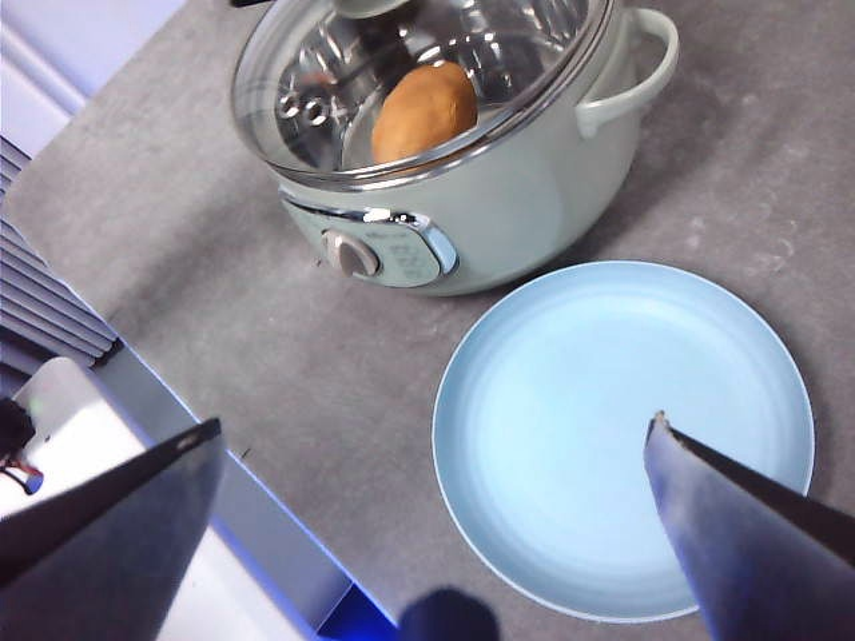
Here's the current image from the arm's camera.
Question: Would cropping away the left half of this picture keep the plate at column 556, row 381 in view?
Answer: Yes

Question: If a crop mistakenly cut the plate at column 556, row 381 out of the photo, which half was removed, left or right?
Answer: Right

